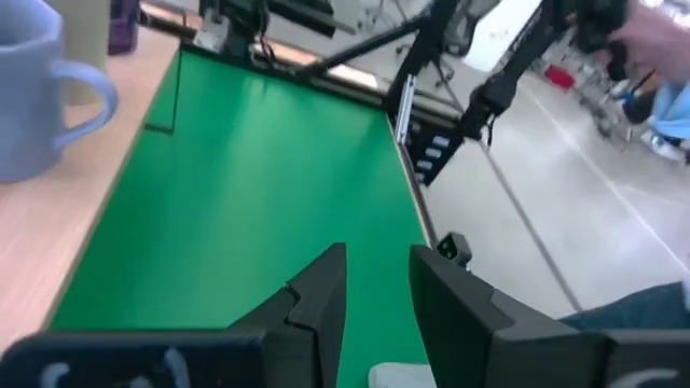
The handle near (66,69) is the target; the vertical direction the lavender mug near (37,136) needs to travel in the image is up.
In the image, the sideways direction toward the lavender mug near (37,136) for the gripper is left.
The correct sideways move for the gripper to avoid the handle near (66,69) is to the right.
